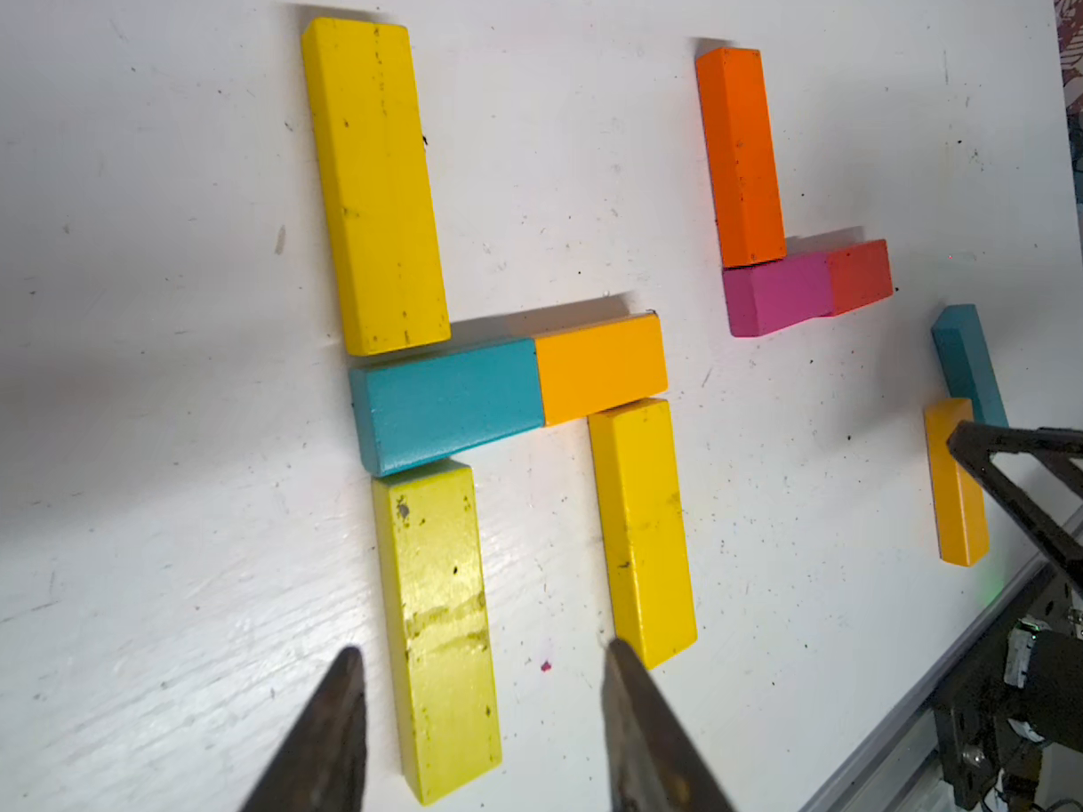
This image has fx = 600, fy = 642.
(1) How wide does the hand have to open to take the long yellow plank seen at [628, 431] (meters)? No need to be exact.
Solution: 0.03
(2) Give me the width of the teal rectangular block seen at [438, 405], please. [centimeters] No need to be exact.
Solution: 3
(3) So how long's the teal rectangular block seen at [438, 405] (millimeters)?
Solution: 61
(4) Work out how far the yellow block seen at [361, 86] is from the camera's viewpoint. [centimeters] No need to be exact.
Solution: 17
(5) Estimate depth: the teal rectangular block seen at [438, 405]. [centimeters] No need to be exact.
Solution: 18
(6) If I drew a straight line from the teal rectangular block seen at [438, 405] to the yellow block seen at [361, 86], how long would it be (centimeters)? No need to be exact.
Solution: 9
